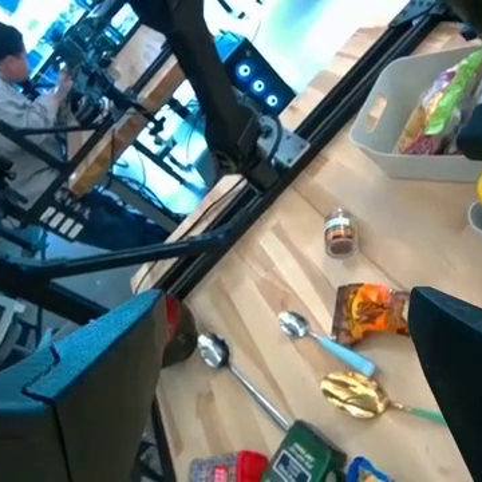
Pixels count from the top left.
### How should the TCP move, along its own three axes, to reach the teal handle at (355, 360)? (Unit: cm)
right by 9.4, down by 22.9, forward by 29.2

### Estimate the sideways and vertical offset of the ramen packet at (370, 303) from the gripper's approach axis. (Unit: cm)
right by 11.4, down by 18.1

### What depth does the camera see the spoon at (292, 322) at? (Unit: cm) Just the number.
54.6

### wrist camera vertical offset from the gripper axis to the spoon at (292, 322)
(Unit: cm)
down by 23.4

